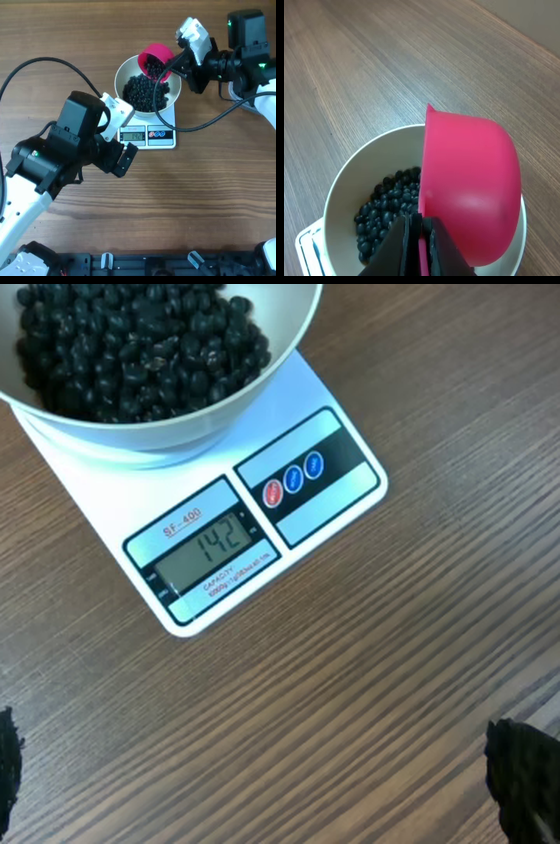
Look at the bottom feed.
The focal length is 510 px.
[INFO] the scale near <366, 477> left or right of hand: right
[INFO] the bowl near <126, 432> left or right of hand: left
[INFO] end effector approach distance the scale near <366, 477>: 21 cm
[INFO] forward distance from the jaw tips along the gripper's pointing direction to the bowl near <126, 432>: 13 cm
